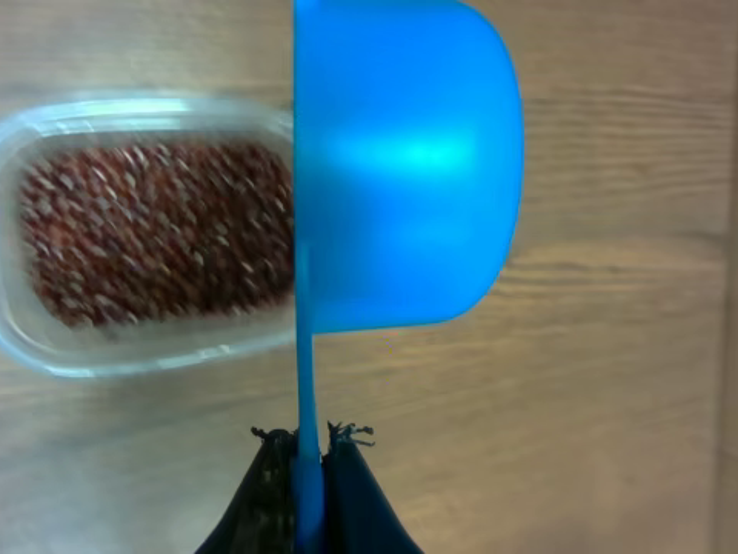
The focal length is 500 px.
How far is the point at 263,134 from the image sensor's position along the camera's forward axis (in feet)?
0.854

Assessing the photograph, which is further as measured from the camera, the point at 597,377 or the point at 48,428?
the point at 597,377

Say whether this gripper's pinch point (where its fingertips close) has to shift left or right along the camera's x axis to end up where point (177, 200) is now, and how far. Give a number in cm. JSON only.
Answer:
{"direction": "left", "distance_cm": 8.9}

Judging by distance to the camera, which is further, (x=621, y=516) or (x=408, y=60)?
(x=621, y=516)

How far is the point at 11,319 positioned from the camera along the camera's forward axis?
190 millimetres

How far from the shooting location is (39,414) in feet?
0.850

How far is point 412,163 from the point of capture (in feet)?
0.303

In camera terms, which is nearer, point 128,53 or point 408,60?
point 408,60

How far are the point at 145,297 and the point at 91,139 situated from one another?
8.1cm

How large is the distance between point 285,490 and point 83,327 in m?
0.217

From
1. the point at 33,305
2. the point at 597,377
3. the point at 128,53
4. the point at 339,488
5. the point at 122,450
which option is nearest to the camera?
the point at 339,488

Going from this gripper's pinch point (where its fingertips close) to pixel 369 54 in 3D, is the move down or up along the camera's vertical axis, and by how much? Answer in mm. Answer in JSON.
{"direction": "up", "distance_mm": 76}

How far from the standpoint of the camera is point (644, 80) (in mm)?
432

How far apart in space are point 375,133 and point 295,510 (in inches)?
2.48

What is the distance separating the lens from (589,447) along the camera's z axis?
45.4cm

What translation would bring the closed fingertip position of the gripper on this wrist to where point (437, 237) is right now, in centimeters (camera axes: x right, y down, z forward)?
(2.2, -4.2, 0.3)

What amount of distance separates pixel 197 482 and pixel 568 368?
30.5 cm

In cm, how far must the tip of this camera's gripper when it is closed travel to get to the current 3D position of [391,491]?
30.1

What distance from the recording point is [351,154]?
89 mm

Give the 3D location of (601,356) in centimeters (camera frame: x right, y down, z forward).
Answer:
(19.9, 6.8, 44.8)

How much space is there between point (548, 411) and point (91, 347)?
0.351 metres

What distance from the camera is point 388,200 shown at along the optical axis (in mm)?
92

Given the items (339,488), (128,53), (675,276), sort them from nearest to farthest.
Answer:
(339,488) → (128,53) → (675,276)

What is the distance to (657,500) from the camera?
50.4 centimetres

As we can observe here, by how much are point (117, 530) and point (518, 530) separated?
1.037 ft

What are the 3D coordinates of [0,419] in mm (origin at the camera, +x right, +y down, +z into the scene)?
(-199, 77, 251)

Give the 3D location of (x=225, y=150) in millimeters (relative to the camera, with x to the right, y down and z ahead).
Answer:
(-75, -66, 254)
